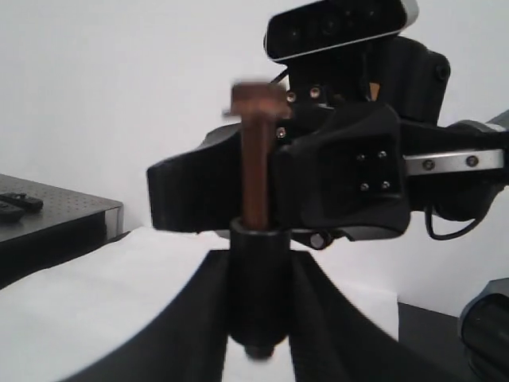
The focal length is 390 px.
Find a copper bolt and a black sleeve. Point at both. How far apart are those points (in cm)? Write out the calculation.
Copper bolt: at (256, 158), depth ≈ 10.2 cm
Black sleeve: at (259, 239), depth ≈ 10.1 cm
Offset across the image ≈ 2.1 cm
Depth offset = 10.2 − 10.1 = 0.1 cm
Total distance = √(offset across the image² + depth offset²) = √(2.1² + 0.1²) = 2.1 cm
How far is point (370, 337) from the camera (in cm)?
7.2
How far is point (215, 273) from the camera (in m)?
0.098
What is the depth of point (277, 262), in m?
0.103
